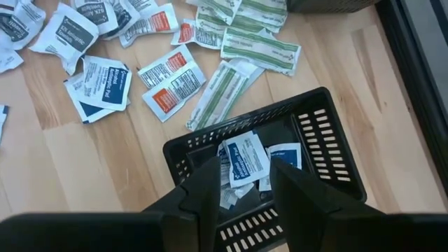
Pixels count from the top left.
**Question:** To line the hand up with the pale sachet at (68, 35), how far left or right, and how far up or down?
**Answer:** 0.16 m left; 0.06 m up

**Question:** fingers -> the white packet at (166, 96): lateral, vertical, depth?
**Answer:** 0.07 m left; 0.00 m up; 0.13 m forward

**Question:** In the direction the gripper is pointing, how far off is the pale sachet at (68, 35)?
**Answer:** 0.14 m

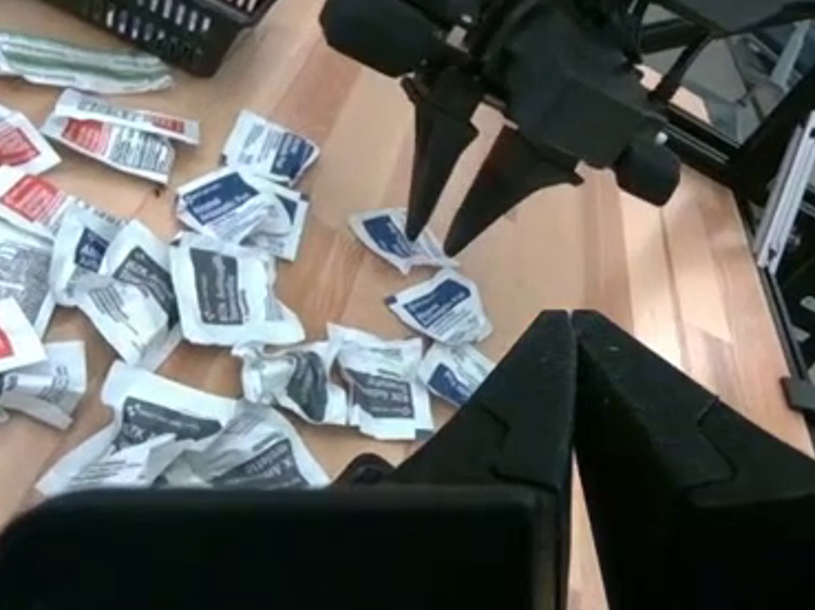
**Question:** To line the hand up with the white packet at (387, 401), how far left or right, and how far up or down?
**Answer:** 0.06 m left; 0.12 m down

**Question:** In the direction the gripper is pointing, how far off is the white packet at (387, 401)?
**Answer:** 0.17 m

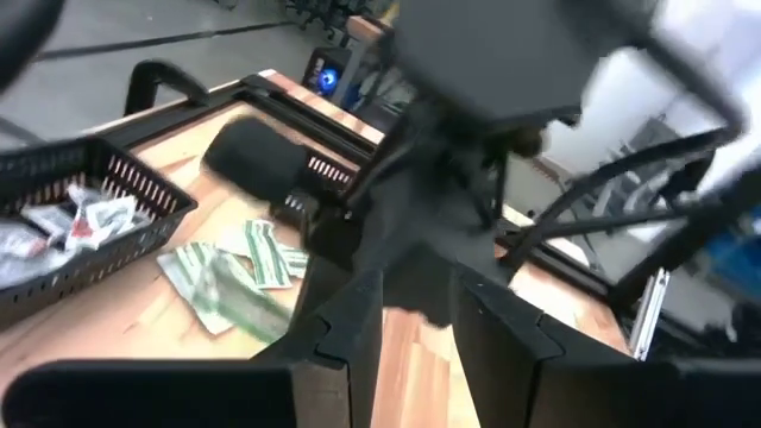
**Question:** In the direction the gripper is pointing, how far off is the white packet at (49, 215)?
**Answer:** 0.18 m

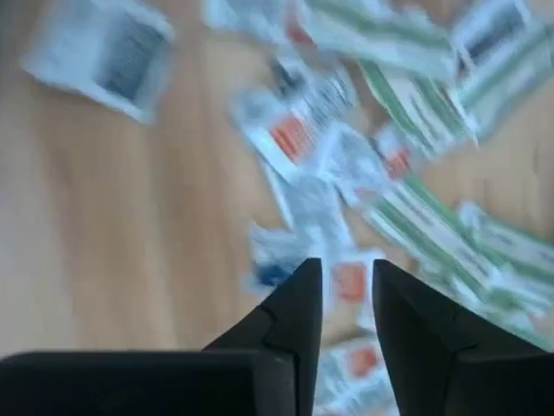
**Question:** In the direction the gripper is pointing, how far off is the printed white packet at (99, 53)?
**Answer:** 0.08 m

